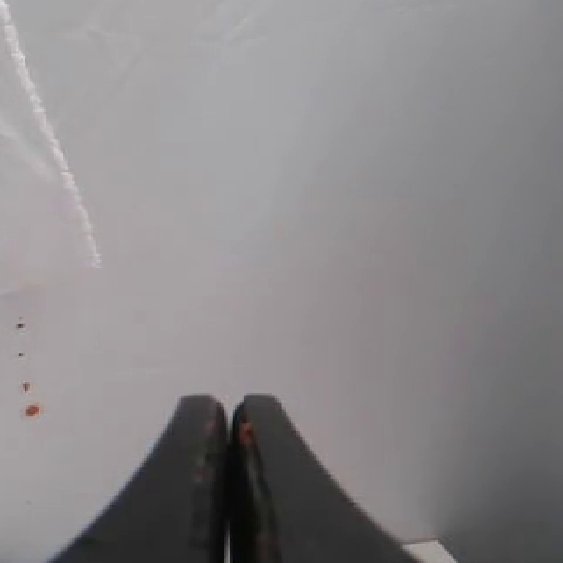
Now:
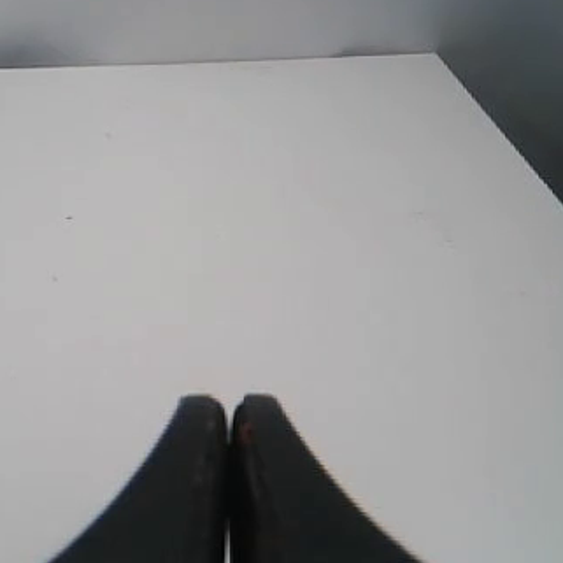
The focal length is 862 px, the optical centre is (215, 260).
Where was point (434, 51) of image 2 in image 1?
[437, 539]
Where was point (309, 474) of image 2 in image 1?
on the gripper
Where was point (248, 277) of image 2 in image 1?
out of view
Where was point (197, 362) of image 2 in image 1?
out of view
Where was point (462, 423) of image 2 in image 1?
out of view
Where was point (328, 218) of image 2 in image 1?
out of view
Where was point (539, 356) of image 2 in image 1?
out of view
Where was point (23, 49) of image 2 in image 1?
out of view
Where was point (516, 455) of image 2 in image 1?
out of view
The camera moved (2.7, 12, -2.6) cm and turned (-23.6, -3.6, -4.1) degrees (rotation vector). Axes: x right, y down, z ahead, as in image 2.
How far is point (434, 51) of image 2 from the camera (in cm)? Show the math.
Same point in image 1: (437, 539)
Lens distortion: small
With the camera's turn undone = (437, 539) rotated by (23.6, 3.6, 4.1) degrees = (477, 193)
Shift in y = 193 - 51 = 142 px
Pixels from centre = 193 - 260 = -67 px
Depth = (focal length * move down - pixels from centre * move ahead) / shift = (862 * 12 - (-67) * (-2.6)) / 142 = (10344 - 174.2) / 142 = 10169.8 / 142 = 71.6 cm
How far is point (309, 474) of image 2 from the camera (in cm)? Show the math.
Same point in image 1: it moves with the camera, so can't triangulate
Depth by eye: about 9.3 cm
